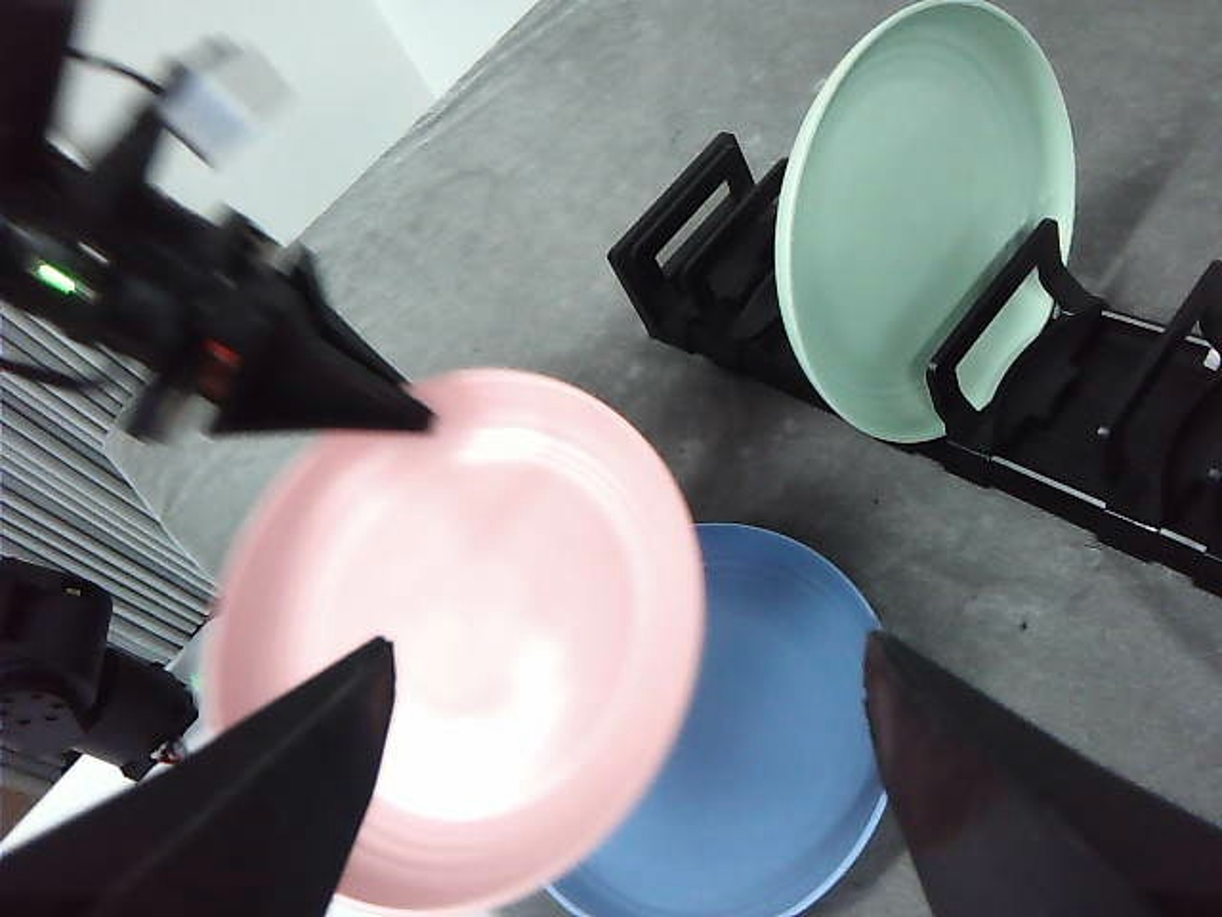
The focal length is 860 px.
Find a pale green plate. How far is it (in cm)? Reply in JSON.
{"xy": [930, 157], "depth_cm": 41.4}
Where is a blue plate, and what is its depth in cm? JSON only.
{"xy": [766, 803], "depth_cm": 38.9}
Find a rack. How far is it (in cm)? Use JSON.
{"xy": [1045, 444], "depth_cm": 43.0}
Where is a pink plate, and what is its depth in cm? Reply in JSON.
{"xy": [516, 543], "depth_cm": 35.2}
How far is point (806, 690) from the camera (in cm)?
40.8
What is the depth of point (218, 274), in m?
0.307
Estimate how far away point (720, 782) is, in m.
0.402
